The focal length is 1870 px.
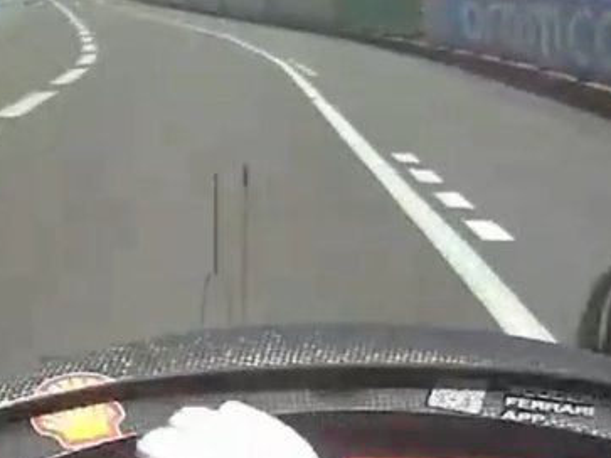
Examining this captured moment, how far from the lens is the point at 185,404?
160 centimetres

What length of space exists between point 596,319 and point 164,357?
160cm

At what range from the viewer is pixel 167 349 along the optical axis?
1659 millimetres

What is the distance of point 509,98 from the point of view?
19.8m

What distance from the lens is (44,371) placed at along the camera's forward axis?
1673mm

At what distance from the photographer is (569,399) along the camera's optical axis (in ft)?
5.42

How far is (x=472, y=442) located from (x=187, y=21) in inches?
1608

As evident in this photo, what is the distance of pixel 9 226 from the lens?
9.58 metres

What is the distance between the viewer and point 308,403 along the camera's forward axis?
5.35ft

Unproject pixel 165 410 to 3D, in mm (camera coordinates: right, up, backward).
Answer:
(-120, -156, -1601)

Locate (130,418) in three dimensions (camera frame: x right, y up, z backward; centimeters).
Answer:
(-15, -16, -159)

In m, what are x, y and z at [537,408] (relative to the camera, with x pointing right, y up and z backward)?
(0.20, -0.16, -1.66)

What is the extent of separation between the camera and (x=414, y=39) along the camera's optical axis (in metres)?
33.4

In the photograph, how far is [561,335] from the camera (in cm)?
665
